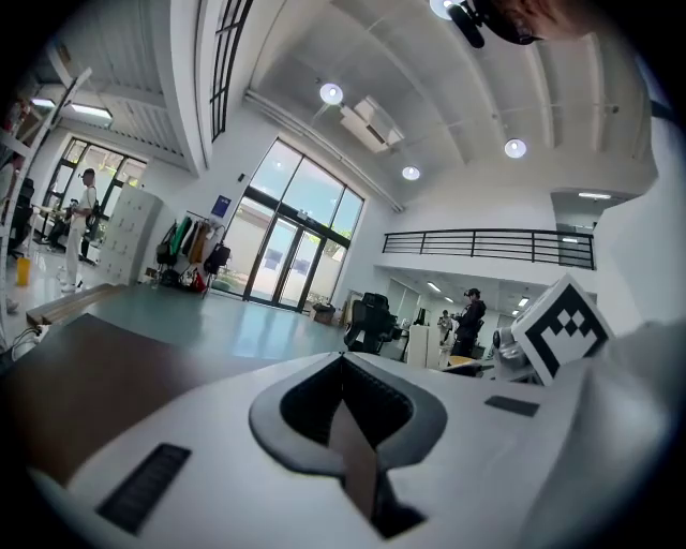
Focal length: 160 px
Between pixel (203,178) and pixel (481,238), which is further from where the shot was taken? pixel (481,238)
Is pixel (466,146) at a shallower depth than pixel (376,198)? (Y/N) Y
Please tell me the depth of pixel (403,225) as seen from the camera. Measure in meters. Leave out the unit. 5.59
